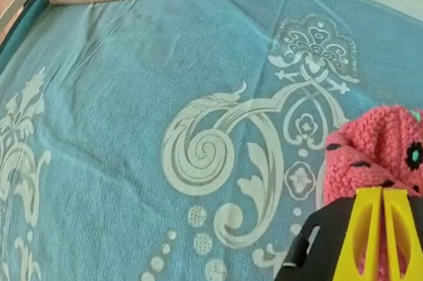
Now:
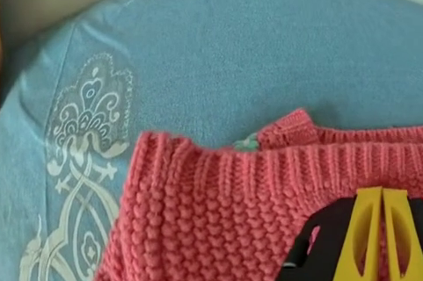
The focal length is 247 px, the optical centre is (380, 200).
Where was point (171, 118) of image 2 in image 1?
[387, 82]
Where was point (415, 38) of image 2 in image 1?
out of view
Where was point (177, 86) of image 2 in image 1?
[389, 66]
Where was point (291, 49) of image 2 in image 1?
out of view
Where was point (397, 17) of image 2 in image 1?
out of view
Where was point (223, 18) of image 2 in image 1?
[412, 41]
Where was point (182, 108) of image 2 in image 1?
[394, 80]
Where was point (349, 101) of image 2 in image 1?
out of view
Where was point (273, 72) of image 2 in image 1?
out of view
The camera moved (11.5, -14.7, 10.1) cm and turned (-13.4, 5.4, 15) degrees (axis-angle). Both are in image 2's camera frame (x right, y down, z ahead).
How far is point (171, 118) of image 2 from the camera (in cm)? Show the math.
Match in image 1: (387, 82)
Lens distortion: too large to triangulate
Depth by eye: about 16.3 cm
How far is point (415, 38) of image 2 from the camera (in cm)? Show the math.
Match in image 1: out of view, so can't triangulate
Depth by eye: about 31.5 cm
